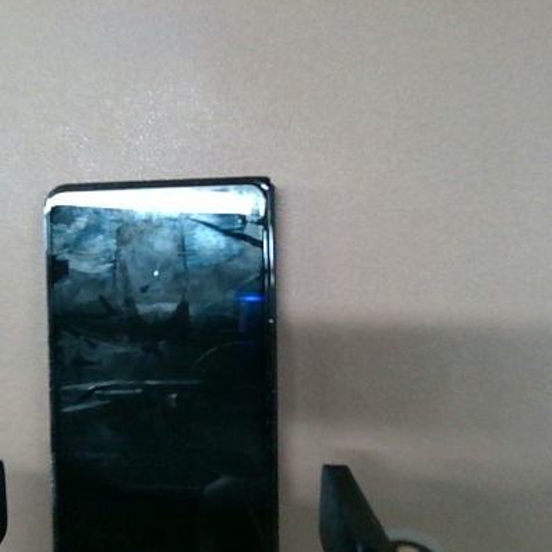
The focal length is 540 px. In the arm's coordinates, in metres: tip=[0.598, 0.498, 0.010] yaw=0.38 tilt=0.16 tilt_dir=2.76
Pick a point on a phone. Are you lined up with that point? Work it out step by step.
Phone: pixel (162, 391)
Spot straight below the gripper: (171, 470)
Gap right in the picture ≈ -0.002 m
Gap up in the picture ≈ 0.025 m
Picture right, in the arm's axes = (cos(yaw), sin(yaw)) = (cos(0.38), sin(0.38)) = (0.929, 0.371)
Picture up, in the arm's axes = (-sin(yaw), cos(yaw)) = (-0.371, 0.929)
Move = gap right × picture right + gap up × picture up = -0.002 × (0.929, 0.371) + 0.025 × (-0.371, 0.929) = (-0.011, 0.022) m
Goal = tip + move = (0.598, 0.498) + (-0.011, 0.022) = (0.587, 0.520) m
Length of the move = √((-0.011)² + 0.022²) = 0.025 m
Lined up (within 0.02 m)? 0.025 ≥ 0.02, so no
